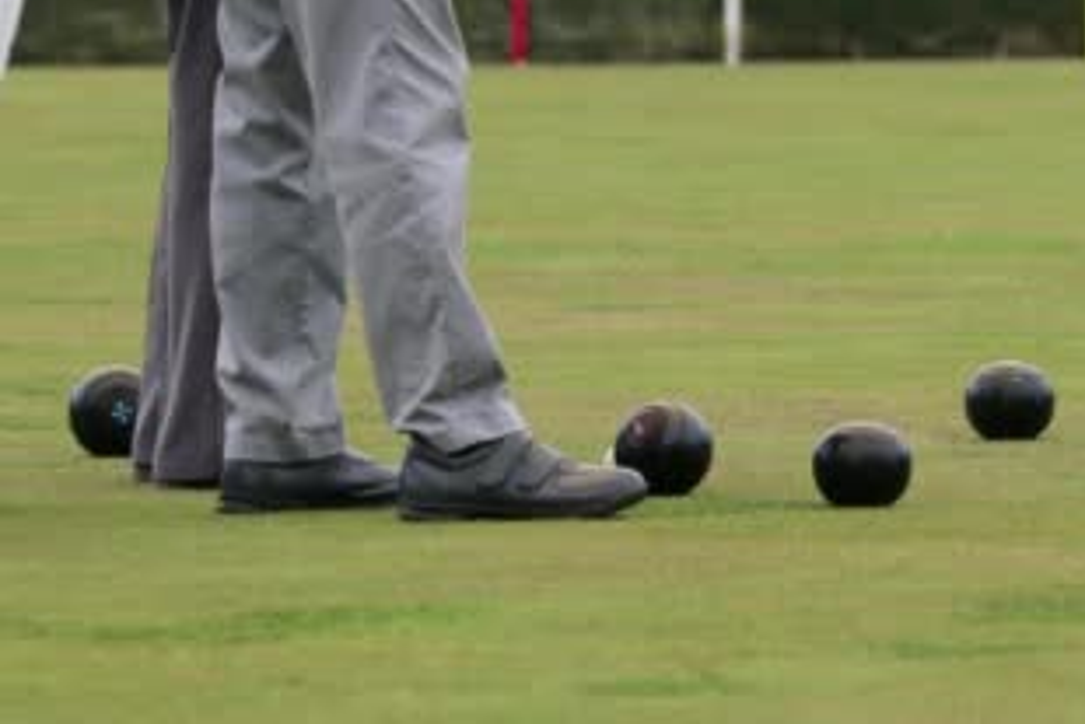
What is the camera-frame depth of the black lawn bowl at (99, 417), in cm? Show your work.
Edges: (105, 368), (105, 458)
True size across the view ≈ 12.9 cm
Size in pixels = 458 - 368 = 90 px
Focal length ≈ 10740 px
Depth = focal length · true size / size in pixels = 10740 · 12.9 / 90 = 1539.4 cm
